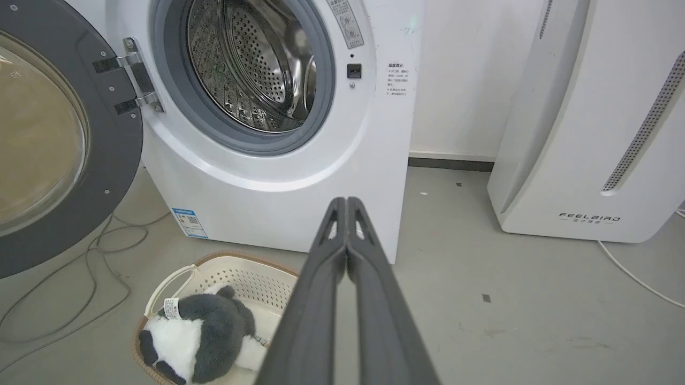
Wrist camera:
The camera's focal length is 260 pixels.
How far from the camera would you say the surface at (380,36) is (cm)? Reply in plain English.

The surface at (380,36) is at a depth of 36.3 centimeters.

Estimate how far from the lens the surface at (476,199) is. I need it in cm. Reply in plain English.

Seen from the camera, the surface at (476,199) lies at a depth of 88.3 centimeters.

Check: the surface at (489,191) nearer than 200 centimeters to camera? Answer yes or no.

Yes.

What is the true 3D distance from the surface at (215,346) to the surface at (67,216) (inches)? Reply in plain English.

The distance of the surface at (215,346) from the surface at (67,216) is about 13.6 inches.

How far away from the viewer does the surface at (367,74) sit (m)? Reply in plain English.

The surface at (367,74) has a depth from the camera of 0.412 meters.

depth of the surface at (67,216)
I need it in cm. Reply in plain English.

The surface at (67,216) appears at a camera distance of 43.8 centimeters.

